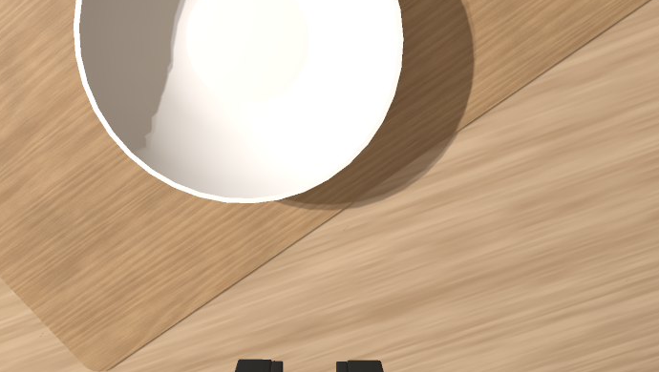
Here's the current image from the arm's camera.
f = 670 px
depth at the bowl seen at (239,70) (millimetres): 410
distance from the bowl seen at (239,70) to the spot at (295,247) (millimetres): 125
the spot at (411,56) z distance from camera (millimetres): 413
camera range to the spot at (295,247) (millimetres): 450
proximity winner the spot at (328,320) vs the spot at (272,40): spot at (272,40)
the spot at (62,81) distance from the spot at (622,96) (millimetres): 352
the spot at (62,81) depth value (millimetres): 415
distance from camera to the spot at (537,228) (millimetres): 448
